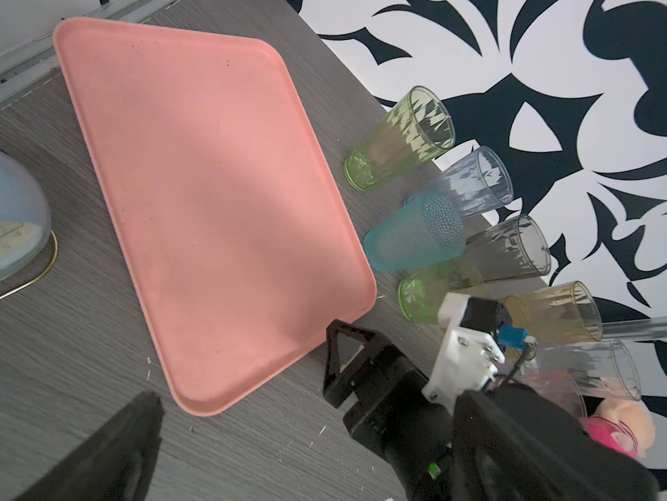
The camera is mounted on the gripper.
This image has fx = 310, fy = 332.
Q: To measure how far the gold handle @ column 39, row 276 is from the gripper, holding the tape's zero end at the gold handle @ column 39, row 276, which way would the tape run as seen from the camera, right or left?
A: right
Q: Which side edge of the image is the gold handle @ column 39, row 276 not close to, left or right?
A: right
